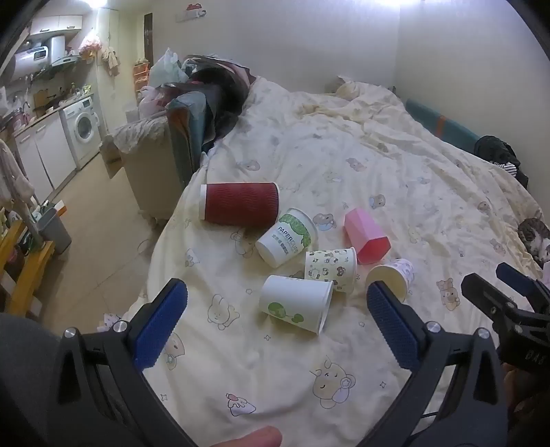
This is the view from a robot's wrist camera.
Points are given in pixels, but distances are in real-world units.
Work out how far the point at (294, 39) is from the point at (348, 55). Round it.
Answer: 46 cm
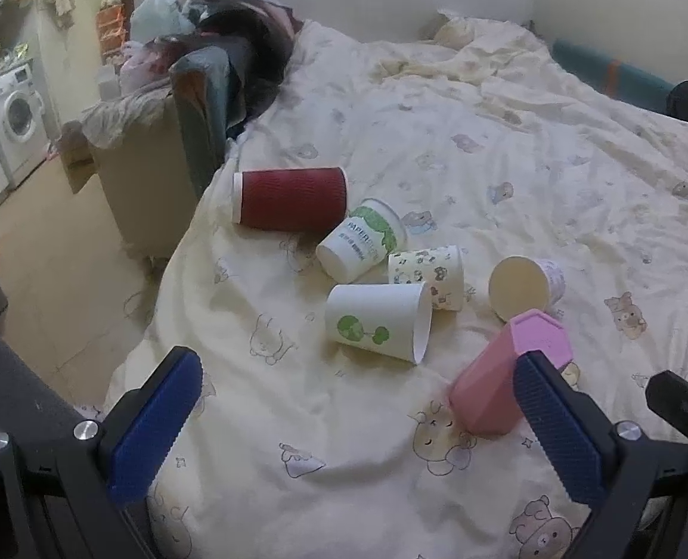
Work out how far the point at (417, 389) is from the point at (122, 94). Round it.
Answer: 100 cm
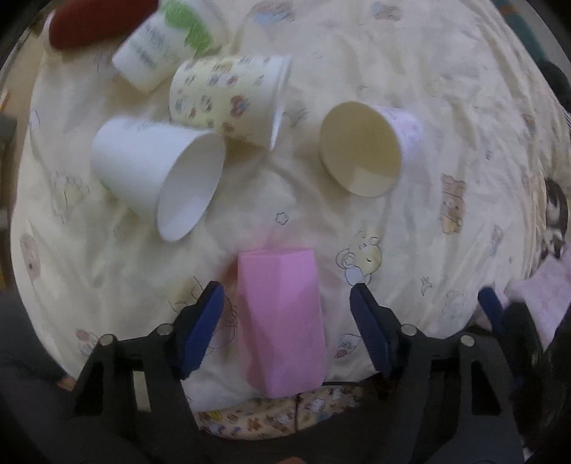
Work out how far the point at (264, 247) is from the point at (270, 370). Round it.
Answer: 9 cm
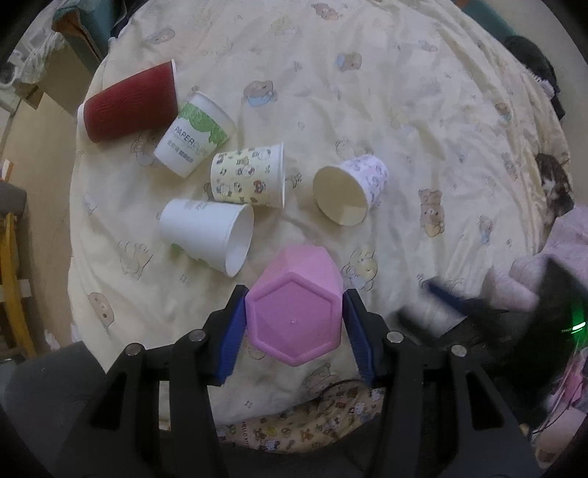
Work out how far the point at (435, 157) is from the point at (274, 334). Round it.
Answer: 35 cm
